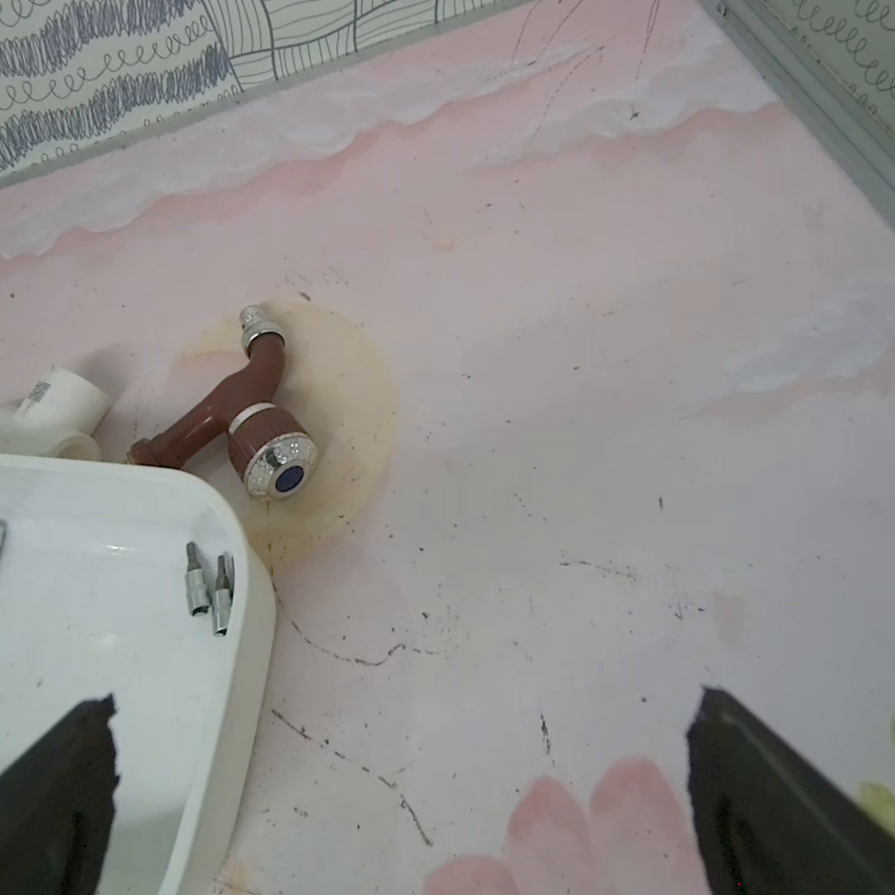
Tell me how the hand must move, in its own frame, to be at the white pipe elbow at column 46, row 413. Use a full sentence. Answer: It's 18 centimetres to the left, 7 centimetres down and 21 centimetres forward.
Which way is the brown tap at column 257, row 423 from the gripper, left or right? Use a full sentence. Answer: Compared with the jaws, the brown tap at column 257, row 423 is off to the left.
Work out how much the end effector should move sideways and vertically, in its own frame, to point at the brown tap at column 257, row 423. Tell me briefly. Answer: Shift 7 centimetres to the left and 6 centimetres down.
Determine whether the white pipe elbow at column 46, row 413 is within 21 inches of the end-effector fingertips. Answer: yes
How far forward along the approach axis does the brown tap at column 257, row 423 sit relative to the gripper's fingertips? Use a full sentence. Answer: The remaining forward travel before the fingers are even with the brown tap at column 257, row 423 is 19 centimetres.
